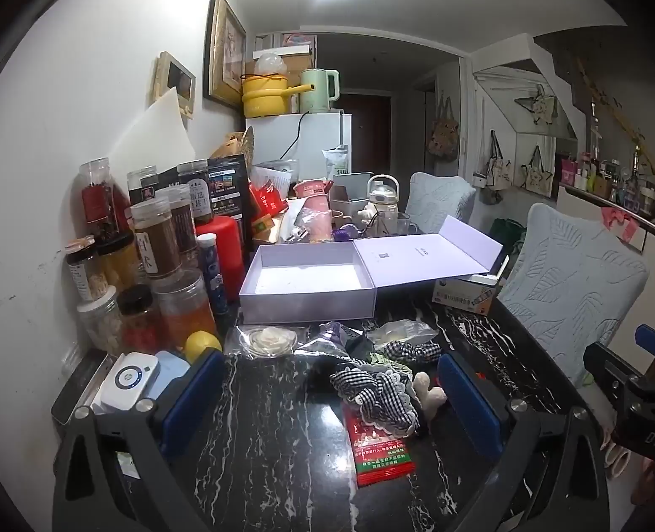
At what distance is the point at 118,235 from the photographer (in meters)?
0.32

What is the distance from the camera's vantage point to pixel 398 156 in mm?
3635

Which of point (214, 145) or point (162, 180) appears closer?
point (162, 180)

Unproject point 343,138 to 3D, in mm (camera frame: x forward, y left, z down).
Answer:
(1141, -77, -615)

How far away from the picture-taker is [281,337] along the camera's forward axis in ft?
1.20

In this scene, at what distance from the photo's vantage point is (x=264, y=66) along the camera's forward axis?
0.89 m

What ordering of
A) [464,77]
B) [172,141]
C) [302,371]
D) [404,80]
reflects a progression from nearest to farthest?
[302,371], [172,141], [464,77], [404,80]

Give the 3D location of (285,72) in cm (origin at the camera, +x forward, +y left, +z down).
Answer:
(95.7, 19.7, -91.3)

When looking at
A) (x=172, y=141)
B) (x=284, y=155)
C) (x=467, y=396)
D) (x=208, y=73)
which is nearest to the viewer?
(x=467, y=396)

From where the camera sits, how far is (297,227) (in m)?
0.62

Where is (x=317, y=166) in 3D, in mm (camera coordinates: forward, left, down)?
(1184, 48, -478)

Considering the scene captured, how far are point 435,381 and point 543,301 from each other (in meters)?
0.49

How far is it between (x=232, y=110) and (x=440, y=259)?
120.0 cm

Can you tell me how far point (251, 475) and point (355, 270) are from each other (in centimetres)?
45.7

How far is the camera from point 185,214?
0.35m

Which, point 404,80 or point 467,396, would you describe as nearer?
point 467,396

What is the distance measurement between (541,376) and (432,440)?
0.717 ft

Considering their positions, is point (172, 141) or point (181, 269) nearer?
point (181, 269)

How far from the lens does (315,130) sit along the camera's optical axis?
43.67 inches

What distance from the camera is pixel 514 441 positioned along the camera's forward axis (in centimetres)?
4.4

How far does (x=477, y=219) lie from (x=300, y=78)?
1.86 m

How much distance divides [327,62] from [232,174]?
2.63m

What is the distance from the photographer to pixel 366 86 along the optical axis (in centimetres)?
316.7
